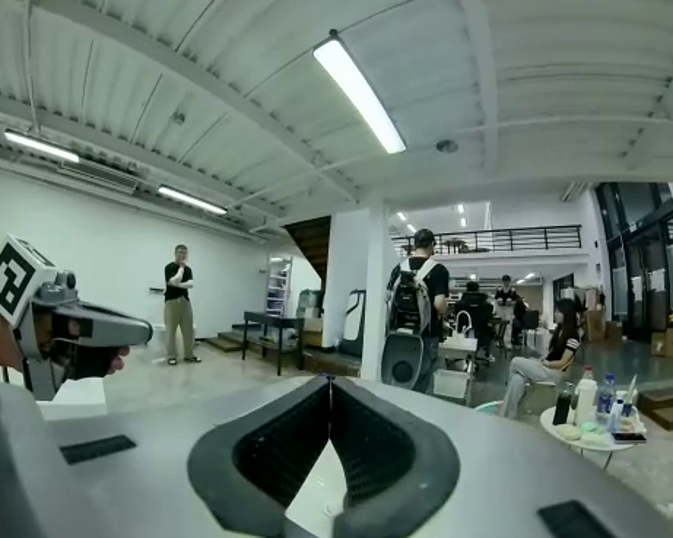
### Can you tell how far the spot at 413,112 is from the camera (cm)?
173.3 cm

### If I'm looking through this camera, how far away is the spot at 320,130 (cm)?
207.9 cm

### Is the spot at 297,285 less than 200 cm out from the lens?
No

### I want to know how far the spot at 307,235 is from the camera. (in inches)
180.7 in

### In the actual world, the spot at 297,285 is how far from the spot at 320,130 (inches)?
168.7 in

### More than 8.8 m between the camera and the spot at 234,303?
No

